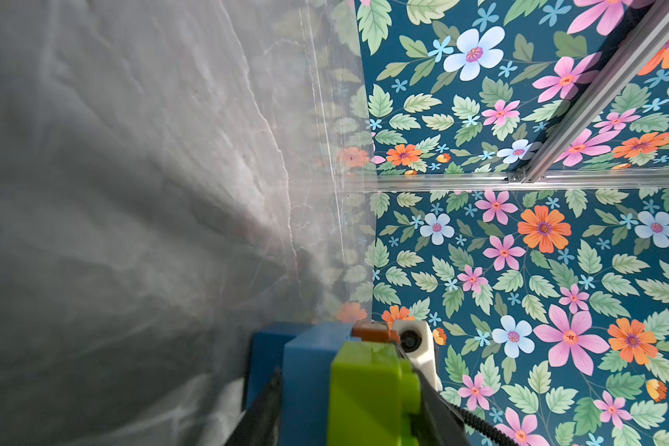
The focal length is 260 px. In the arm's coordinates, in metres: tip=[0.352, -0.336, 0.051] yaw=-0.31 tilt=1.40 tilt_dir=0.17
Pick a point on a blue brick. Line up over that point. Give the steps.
Blue brick: pixel (308, 388)
Going straight down, the gripper lands at: (253, 372)
Gap right in the picture ≈ -0.019 m (measured in the arm's xy plane; from this camera angle, the point appears right of the landing spot)
Gap up in the picture ≈ 0.007 m (measured in the arm's xy plane; from this camera angle, the point appears below the landing spot)
Picture right, in the arm's axes = (cos(yaw), sin(yaw)) = (cos(-0.31), sin(-0.31)) = (0.952, -0.305)
Picture up, in the arm's axes = (-sin(yaw), cos(yaw)) = (0.305, 0.952)
Move = gap right · picture right + gap up · picture up = -0.019 · (0.952, -0.305) + 0.007 · (0.305, 0.952) = (-0.016, 0.012) m
Goal = tip + move = (0.352, -0.336) + (-0.016, 0.012) = (0.336, -0.324) m
Distance to move = √((-0.016)² + 0.012²) = 0.02000 m
Lined up before moving (within 0.02 m)? 0.02000 ≥ 0.02, so no
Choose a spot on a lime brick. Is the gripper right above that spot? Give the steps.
Lime brick: pixel (371, 403)
Going straight down, the gripper lands at: (253, 372)
Gap right in the picture ≈ -0.029 m (measured in the arm's xy plane; from this camera angle, the point appears right of the landing spot)
Gap up in the picture ≈ 0.012 m (measured in the arm's xy plane; from this camera angle, the point appears below the landing spot)
Picture right, in the arm's axes = (cos(yaw), sin(yaw)) = (cos(-0.31), sin(-0.31)) = (0.952, -0.305)
Picture up, in the arm's axes = (-sin(yaw), cos(yaw)) = (0.305, 0.952)
Move = gap right · picture right + gap up · picture up = -0.029 · (0.952, -0.305) + 0.012 · (0.305, 0.952) = (-0.024, 0.020) m
Goal = tip + move = (0.352, -0.336) + (-0.024, 0.020) = (0.328, -0.316) m
Distance to move = √((-0.024)² + 0.020²) = 0.031 m
Lined up (within 0.02 m)? 0.031 ≥ 0.02, so no
